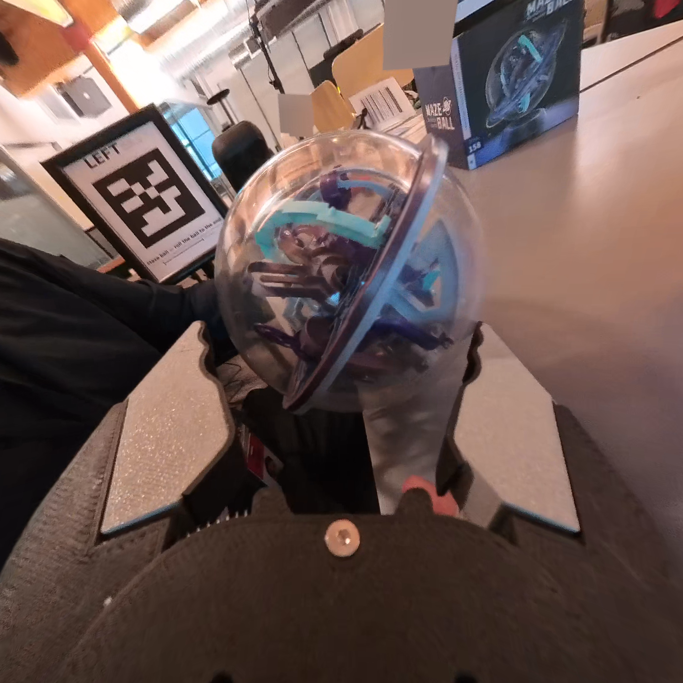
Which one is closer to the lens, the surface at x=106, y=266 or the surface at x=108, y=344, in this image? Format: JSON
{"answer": "surface at x=108, y=344"}
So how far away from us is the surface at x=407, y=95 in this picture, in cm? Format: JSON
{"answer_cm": 117.3}
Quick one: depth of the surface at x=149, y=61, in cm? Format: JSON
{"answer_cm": 481.5}
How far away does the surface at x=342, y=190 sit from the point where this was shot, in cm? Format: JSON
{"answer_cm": 11.6}
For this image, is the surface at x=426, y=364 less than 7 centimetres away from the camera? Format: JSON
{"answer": false}
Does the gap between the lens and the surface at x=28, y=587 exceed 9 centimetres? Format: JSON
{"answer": false}
